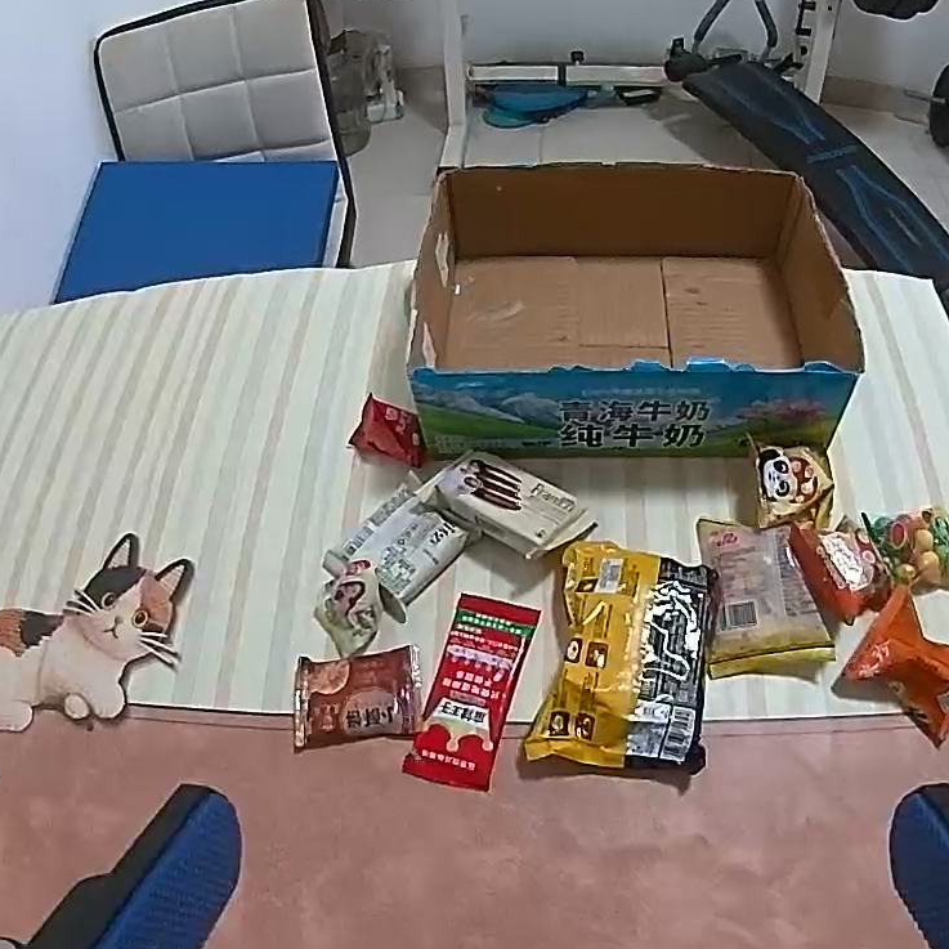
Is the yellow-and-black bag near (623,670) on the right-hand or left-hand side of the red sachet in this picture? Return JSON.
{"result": "right"}
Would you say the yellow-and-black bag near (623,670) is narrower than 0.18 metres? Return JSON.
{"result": true}
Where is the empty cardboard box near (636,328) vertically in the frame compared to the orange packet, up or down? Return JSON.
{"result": "up"}
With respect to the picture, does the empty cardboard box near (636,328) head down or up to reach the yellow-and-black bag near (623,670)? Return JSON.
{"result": "down"}
